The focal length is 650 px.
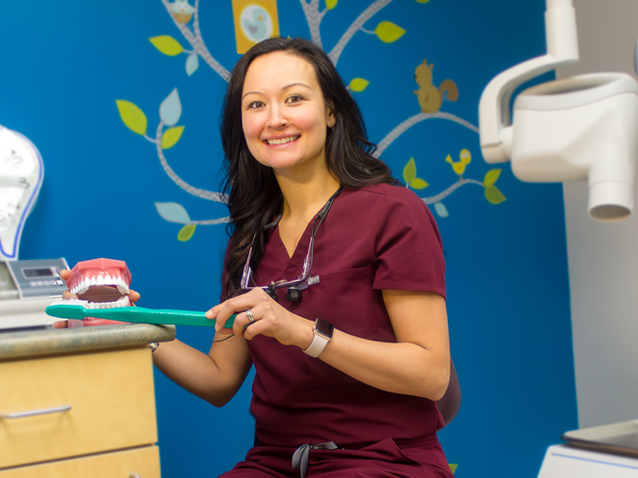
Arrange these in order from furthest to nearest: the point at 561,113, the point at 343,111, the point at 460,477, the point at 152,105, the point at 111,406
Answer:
the point at 460,477 > the point at 152,105 > the point at 343,111 > the point at 111,406 > the point at 561,113

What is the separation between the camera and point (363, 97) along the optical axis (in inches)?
88.1

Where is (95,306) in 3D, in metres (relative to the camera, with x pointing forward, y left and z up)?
(1.08, 0.37, -0.11)

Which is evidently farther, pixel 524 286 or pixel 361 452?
pixel 524 286

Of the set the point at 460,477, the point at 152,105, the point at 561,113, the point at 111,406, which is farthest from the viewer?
the point at 460,477

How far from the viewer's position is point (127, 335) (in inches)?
39.9

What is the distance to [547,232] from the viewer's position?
263 centimetres

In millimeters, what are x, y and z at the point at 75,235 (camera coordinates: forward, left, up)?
(1711, 642, 9)

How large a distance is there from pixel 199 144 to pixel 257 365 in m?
0.85

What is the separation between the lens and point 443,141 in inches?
94.2

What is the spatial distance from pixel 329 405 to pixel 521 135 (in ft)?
2.23

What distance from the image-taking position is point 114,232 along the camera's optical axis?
177 cm

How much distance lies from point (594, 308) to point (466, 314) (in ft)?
1.89

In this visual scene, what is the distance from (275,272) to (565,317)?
5.70 ft

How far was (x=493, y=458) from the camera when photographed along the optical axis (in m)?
2.44

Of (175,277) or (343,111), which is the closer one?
(343,111)

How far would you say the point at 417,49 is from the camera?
2.36m

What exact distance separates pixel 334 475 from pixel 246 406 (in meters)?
0.91

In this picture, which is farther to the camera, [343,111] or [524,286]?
[524,286]

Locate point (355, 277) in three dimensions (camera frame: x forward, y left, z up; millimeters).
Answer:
(1234, -70, -73)

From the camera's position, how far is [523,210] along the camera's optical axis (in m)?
2.57

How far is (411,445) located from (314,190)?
55 centimetres

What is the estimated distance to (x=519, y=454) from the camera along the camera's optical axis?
2.51 meters
